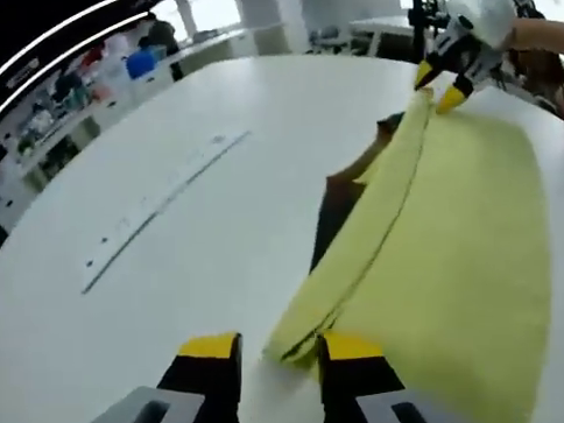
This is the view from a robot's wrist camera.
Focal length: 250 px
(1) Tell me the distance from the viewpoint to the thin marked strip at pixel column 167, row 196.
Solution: 10.4 in.
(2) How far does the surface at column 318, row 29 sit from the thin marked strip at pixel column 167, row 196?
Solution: Roughly 125.9 in.
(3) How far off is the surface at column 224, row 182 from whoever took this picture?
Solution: Around 10.1 in.
